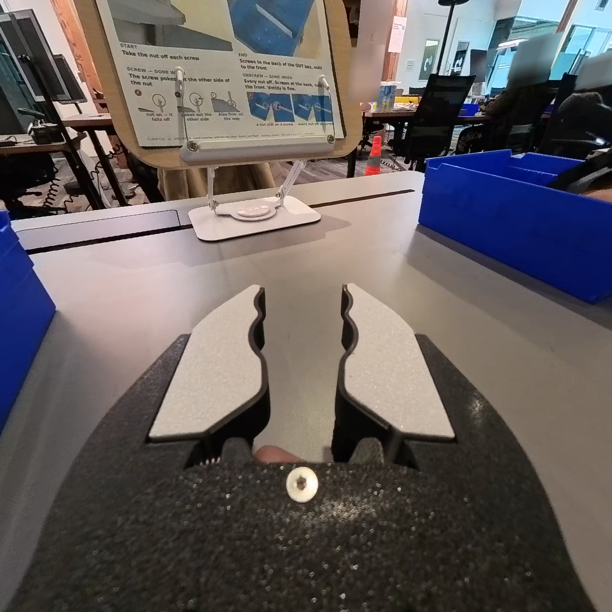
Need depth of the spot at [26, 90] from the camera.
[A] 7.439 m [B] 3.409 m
[B]
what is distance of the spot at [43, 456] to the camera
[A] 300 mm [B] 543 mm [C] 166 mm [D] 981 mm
[C]
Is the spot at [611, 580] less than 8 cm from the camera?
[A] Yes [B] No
[B]
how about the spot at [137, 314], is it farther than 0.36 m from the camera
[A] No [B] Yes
[A]
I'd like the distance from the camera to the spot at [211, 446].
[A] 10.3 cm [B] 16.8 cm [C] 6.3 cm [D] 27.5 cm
[C]
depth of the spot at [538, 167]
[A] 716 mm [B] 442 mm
[B]
